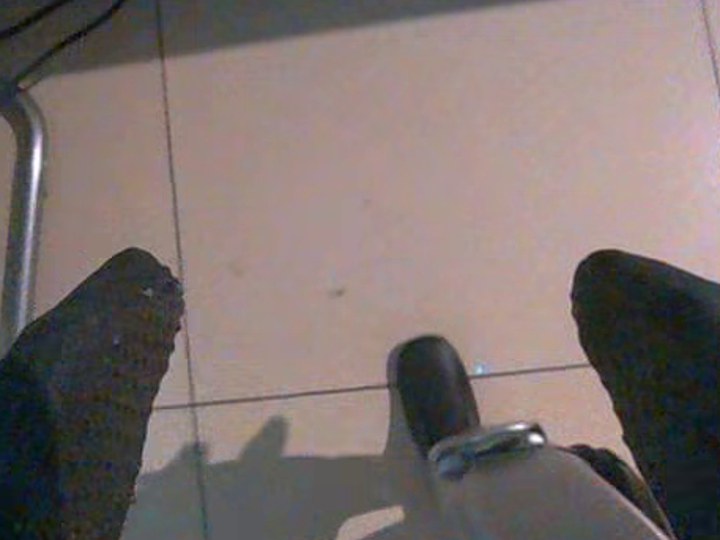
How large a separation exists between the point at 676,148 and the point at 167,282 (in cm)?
65.7

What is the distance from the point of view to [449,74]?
0.66 metres

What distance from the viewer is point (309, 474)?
0.64m

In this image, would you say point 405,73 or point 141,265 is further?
point 405,73

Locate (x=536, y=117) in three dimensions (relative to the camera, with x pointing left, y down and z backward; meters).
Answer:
(-0.177, -0.154, -0.651)

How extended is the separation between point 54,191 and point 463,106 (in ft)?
1.45

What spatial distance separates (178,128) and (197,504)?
0.39 metres

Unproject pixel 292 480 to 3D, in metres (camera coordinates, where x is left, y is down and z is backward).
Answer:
(0.069, 0.210, -0.645)

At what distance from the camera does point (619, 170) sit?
64.5 centimetres

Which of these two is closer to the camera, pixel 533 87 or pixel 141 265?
pixel 141 265

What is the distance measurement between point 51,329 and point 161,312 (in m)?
0.02

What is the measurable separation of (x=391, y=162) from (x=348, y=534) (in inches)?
14.63

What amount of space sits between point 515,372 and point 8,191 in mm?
555

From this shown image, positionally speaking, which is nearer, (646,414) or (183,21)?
(646,414)

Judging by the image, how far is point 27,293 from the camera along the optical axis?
25.44 inches

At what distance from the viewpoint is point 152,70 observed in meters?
0.67

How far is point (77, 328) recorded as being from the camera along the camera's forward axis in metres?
0.07

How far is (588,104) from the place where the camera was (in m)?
0.65

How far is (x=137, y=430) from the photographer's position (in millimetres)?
85

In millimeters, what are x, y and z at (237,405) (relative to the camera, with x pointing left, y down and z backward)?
(126, 138, -651)

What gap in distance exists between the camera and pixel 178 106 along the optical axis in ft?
2.18
